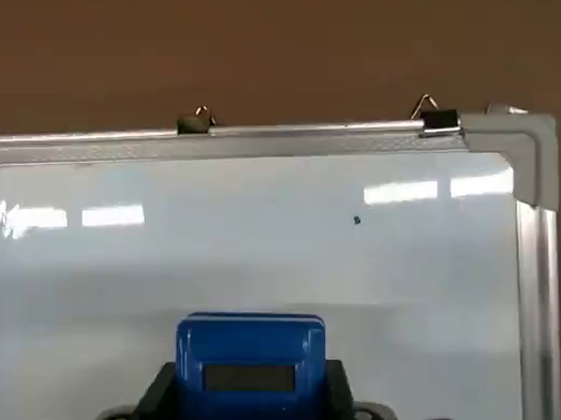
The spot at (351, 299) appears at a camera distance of 20.2 cm.
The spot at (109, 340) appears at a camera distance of 20.9 cm.
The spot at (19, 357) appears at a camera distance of 21.1 cm.
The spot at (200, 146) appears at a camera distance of 20.9 cm.
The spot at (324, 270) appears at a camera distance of 20.4 cm.
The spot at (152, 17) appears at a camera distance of 22.9 cm.
